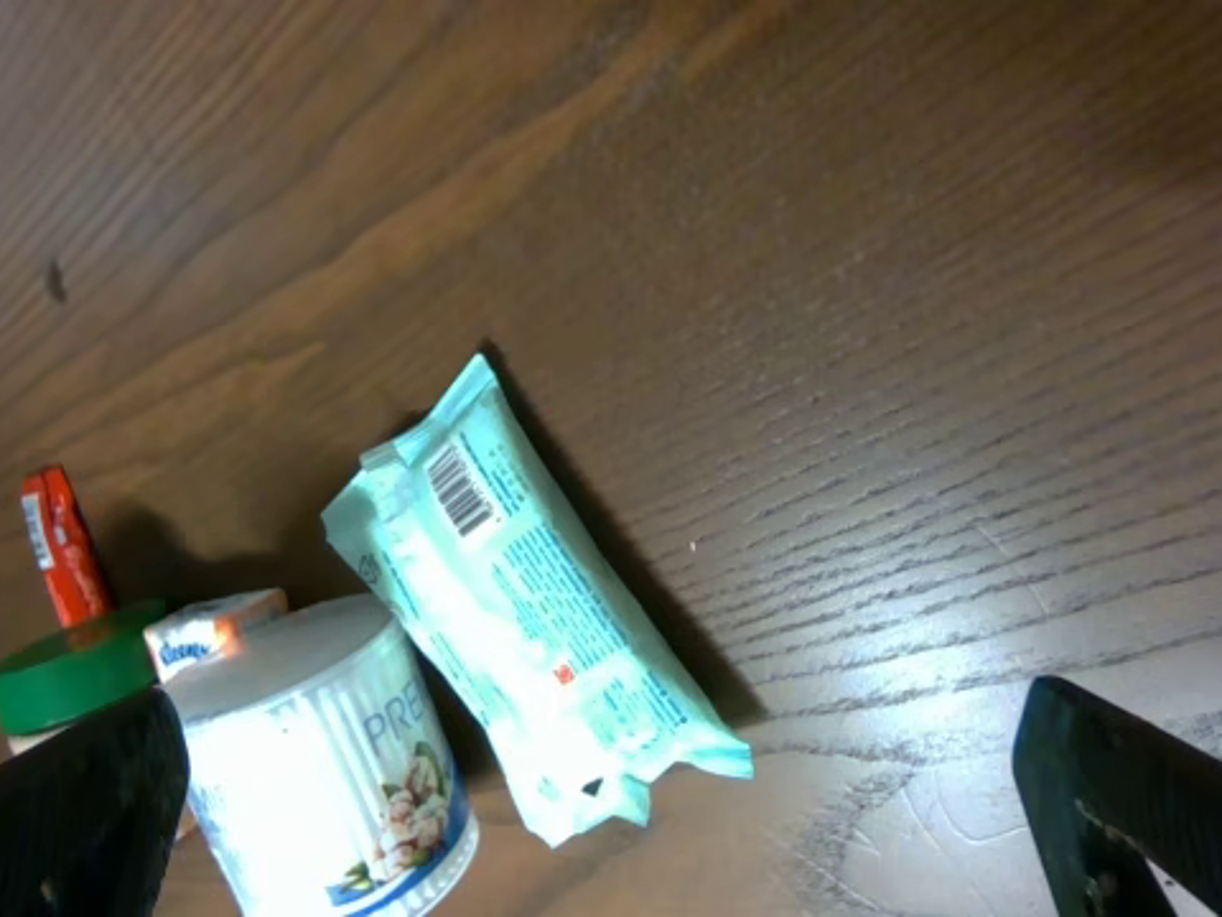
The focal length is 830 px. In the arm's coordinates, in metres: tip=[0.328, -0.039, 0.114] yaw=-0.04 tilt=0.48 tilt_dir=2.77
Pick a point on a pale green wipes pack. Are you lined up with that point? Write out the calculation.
Pale green wipes pack: at (454, 526)
Going straight down, the gripper lands at: (813, 470)
Offset right in the image ~ -0.094 m
Offset up in the image ~ -0.024 m
Image right, in the arm's axes = (cos(yaw), sin(yaw)) = (cos(-0.04), sin(-0.04)) = (0.999, -0.040)
Image up, in the arm's axes = (-sin(yaw), cos(yaw)) = (0.040, 0.999)
Move = offset right * image right + offset up * image up = -0.094 * (0.999, -0.040) + (-0.024) * (0.040, 0.999) = (-0.095, -0.020) m
Target = tip + move = (0.328, -0.039) + (-0.095, -0.020) = (0.233, -0.059) m
Distance to move = sqrt((-0.095)**2 + (-0.020)**2) = 0.097 m
Lined up (within 0.02 m)? 0.097 >= 0.02, so no
